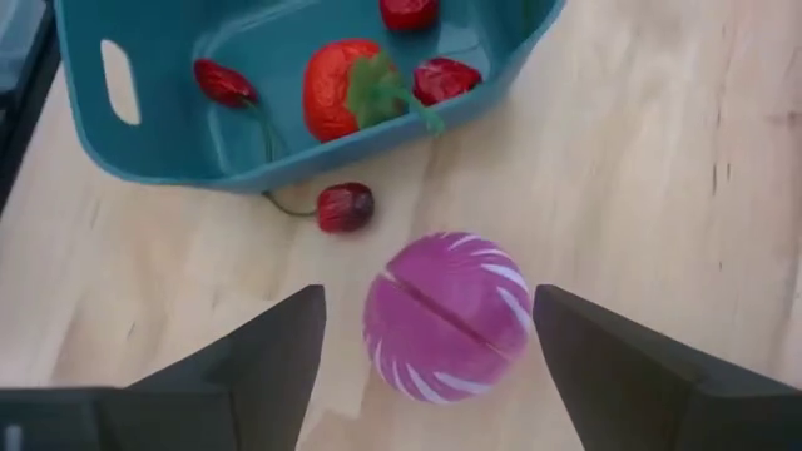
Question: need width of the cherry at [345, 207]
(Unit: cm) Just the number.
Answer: 2.2

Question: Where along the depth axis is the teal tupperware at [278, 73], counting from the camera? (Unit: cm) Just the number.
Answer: 18.2

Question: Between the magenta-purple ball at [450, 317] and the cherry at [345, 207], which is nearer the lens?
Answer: magenta-purple ball

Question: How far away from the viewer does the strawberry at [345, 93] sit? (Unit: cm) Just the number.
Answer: 14.6

